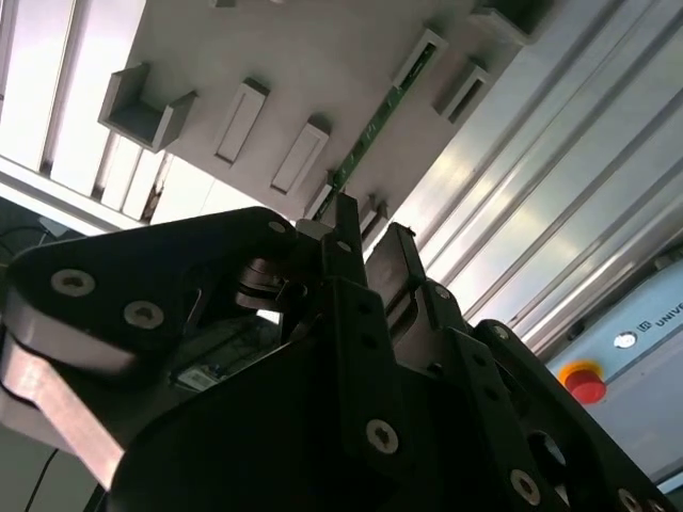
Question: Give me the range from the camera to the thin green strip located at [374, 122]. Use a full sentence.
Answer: Looking through the camera, the thin green strip located at [374, 122] is about 11.1 in away.

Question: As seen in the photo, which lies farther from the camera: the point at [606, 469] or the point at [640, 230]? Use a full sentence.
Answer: As for the point at [606, 469] and the point at [640, 230], the farther away is the point at [640, 230].

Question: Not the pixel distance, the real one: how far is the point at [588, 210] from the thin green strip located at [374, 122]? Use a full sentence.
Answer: The distance of the point at [588, 210] from the thin green strip located at [374, 122] is about 7.0 in.

